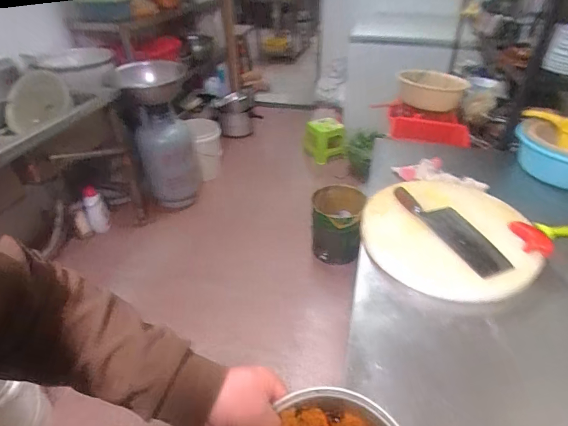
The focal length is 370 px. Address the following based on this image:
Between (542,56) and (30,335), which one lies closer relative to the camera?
(30,335)

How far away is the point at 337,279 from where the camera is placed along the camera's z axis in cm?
192.8

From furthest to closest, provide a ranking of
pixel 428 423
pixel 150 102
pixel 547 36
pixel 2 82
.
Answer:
pixel 150 102 > pixel 2 82 > pixel 547 36 > pixel 428 423

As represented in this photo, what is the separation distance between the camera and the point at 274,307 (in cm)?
193.4

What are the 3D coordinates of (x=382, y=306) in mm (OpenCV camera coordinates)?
(210, 197, 768)

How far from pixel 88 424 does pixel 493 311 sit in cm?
134.0

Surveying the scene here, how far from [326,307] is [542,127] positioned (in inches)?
46.90

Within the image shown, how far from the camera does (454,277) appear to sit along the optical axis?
0.808 meters

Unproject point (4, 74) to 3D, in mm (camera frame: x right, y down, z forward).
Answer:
(-1350, -674, 1879)

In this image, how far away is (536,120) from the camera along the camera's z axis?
1233 millimetres

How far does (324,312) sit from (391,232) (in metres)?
1.003

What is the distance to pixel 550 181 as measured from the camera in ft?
3.715

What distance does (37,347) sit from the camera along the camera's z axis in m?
0.377

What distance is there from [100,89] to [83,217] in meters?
0.761

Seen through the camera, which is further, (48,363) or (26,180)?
(26,180)

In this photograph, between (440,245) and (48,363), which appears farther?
(440,245)

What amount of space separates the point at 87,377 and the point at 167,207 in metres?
1.965

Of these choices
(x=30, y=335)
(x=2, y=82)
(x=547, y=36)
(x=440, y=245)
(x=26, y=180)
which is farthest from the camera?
(x=2, y=82)

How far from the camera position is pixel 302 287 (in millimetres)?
1955

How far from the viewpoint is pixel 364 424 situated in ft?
1.530

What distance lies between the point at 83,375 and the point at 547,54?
5.362ft

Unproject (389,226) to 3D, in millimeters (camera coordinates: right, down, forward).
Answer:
(273, 34, 934)

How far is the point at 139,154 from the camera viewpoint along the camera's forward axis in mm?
2200
